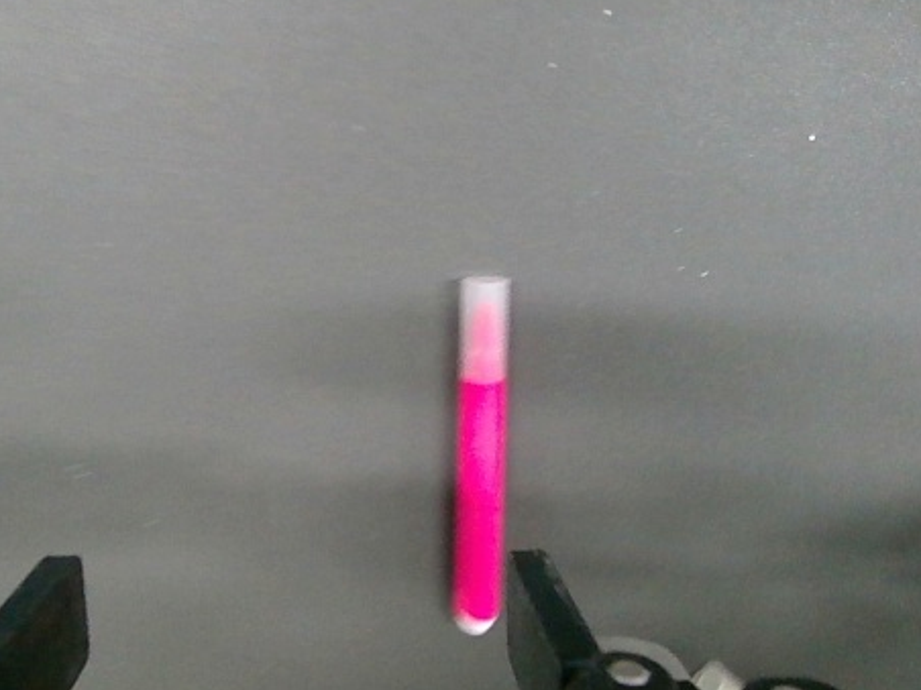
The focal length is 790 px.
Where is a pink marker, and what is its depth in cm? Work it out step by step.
Position in the image: (485, 294)
Endpoints: (476, 634), (486, 278)
Size in pixels = sqrt((486 - 476)^2 + (634 - 278)^2) = 356 px
Physical size: about 13.5 cm
Distance = focal length * physical size / size in pixels = 790 * 13.5 / 356 = 30.0 cm
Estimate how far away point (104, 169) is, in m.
0.265
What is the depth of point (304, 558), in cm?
29.6
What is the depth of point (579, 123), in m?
0.268
